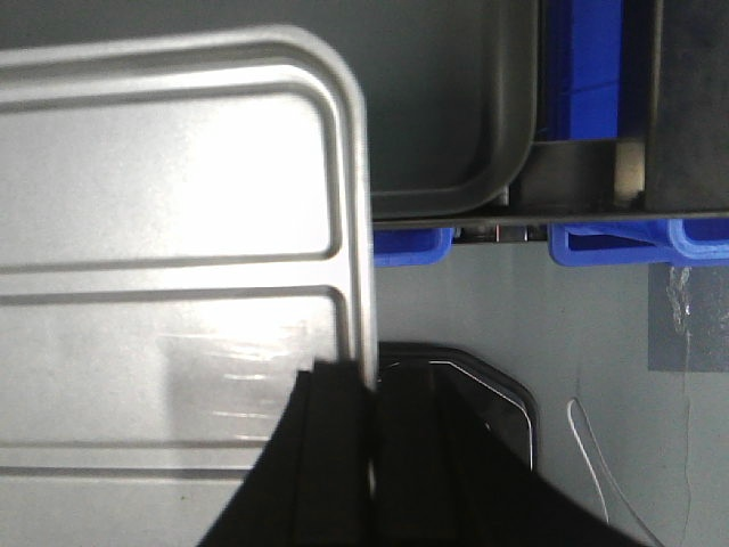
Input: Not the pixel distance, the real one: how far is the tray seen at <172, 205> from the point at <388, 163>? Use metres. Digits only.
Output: 0.134
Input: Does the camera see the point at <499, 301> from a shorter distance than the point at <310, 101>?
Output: no
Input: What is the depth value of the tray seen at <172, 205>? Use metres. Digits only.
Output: 0.131
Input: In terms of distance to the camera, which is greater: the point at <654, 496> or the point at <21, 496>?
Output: point at <654, 496>
